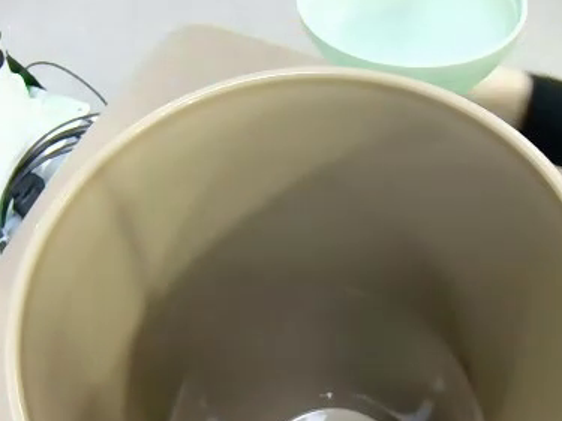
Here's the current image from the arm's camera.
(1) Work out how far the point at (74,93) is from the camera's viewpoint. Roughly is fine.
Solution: Roughly 1.7 m
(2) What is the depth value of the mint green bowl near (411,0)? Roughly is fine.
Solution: Roughly 0.3 m
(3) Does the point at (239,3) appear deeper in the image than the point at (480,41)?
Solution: Yes
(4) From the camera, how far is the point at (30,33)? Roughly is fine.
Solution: Roughly 1.9 m
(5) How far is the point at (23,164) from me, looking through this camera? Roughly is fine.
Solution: Roughly 0.6 m
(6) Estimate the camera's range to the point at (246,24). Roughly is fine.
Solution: Roughly 2.0 m
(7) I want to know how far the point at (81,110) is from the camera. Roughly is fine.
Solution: Roughly 0.7 m
